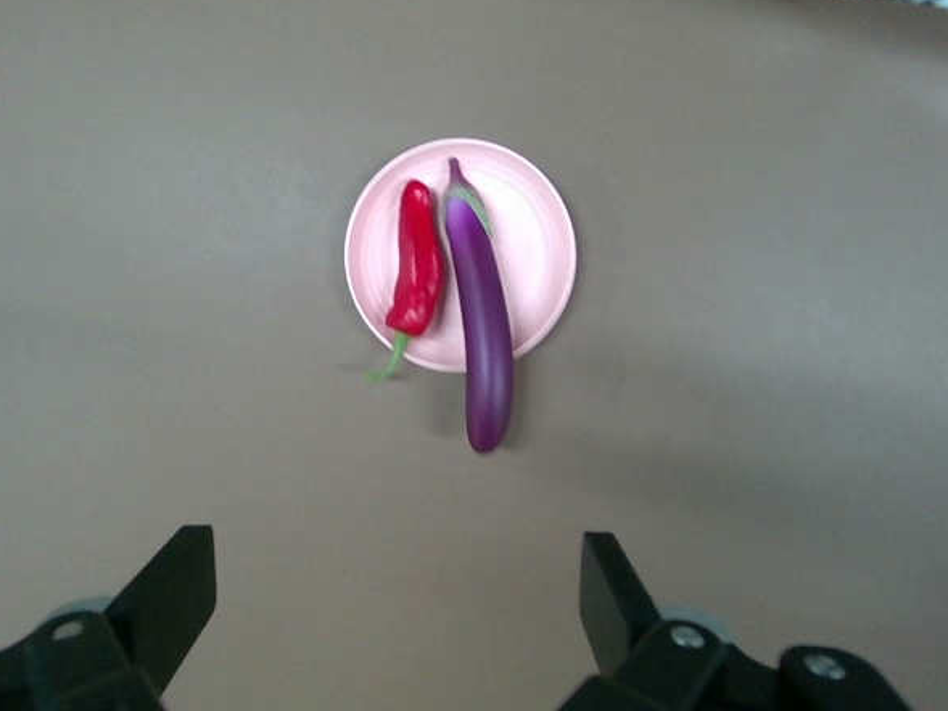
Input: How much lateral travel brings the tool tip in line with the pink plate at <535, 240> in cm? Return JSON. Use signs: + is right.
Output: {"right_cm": 9}
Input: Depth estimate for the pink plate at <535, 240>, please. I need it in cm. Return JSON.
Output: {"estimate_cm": 55}
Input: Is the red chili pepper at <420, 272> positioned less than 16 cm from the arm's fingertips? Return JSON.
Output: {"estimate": false}
